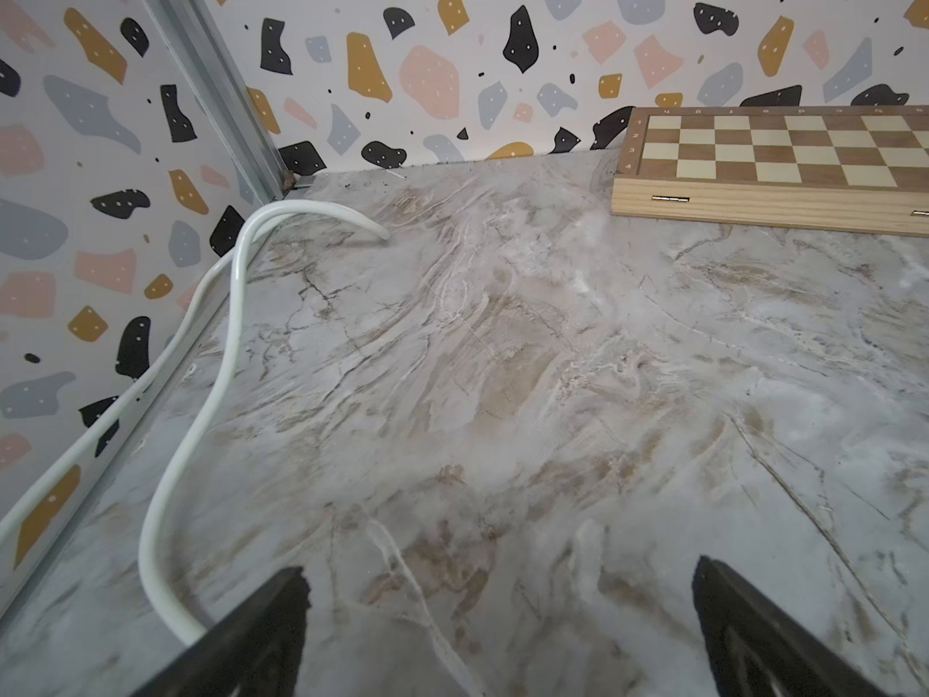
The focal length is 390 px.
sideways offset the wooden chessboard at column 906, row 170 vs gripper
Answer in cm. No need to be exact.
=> 26 centimeters to the right.
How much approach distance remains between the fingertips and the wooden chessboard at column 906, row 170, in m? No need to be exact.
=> ~0.21 meters.
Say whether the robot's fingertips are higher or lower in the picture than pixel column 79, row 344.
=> Lower.
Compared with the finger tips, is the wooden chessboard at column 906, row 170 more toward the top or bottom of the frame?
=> Top.
